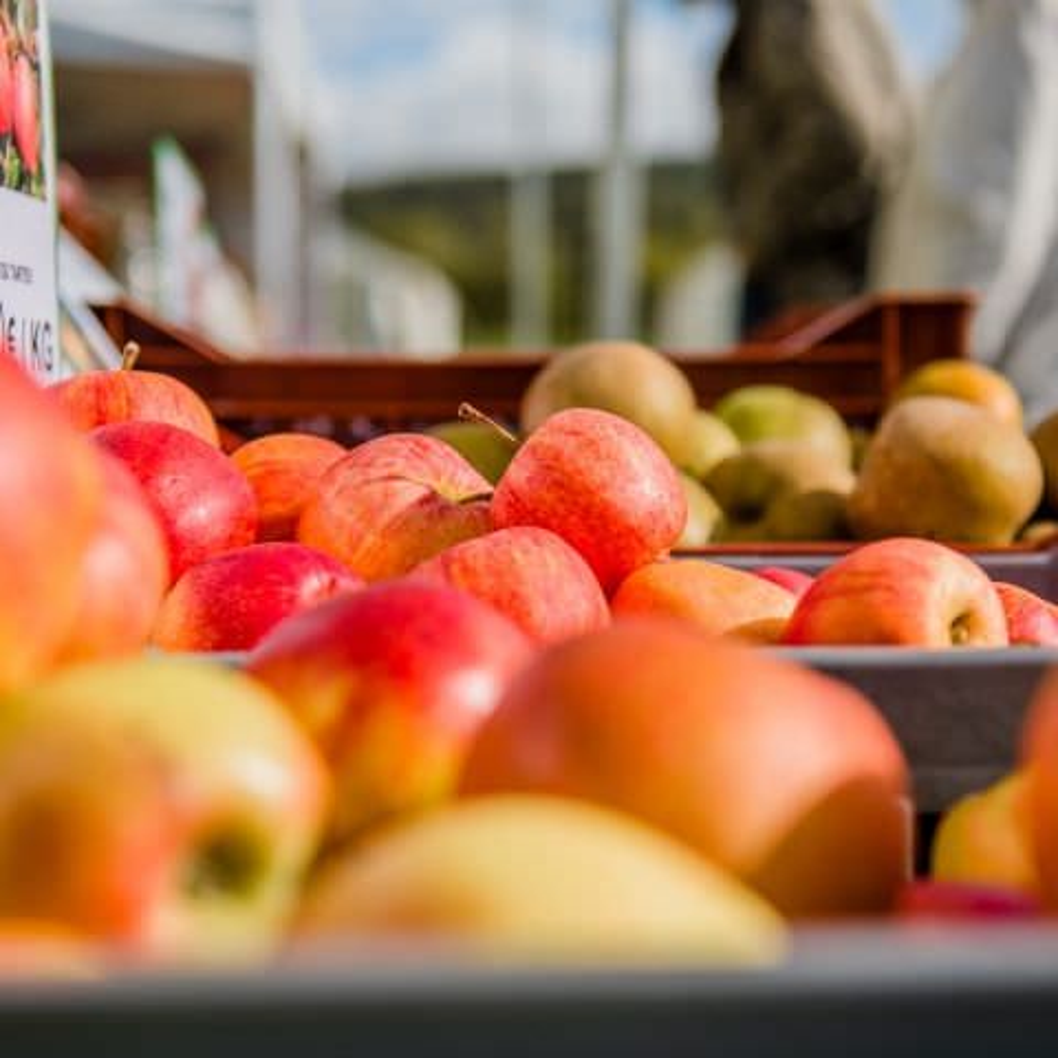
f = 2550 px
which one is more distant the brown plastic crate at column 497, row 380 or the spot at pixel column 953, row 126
spot at pixel column 953, row 126
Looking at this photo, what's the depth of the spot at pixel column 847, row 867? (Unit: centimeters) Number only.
70.1
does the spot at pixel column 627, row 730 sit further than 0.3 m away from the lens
Yes
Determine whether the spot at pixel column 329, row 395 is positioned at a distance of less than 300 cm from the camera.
Yes
